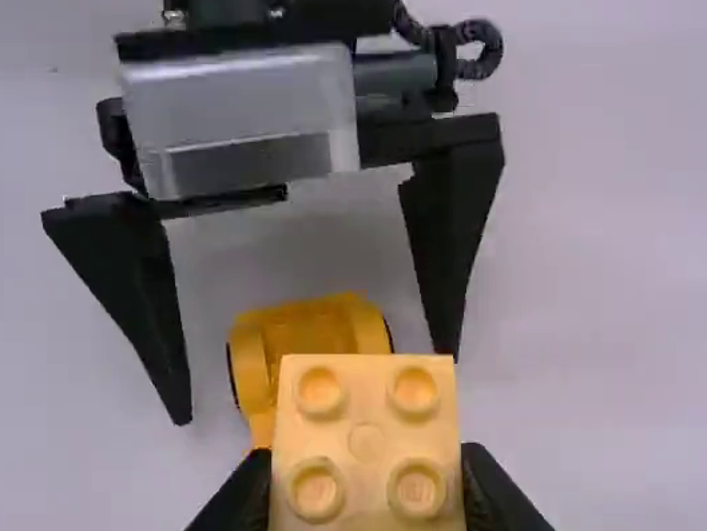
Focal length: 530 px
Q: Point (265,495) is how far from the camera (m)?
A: 0.076 m.
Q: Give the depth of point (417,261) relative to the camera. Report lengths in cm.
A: 20.1 cm.
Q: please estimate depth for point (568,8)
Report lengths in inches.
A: 13.8 in.
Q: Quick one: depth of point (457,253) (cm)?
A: 17.7 cm.
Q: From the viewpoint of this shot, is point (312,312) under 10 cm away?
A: No.
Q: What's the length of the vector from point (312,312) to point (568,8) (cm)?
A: 28.9 cm.
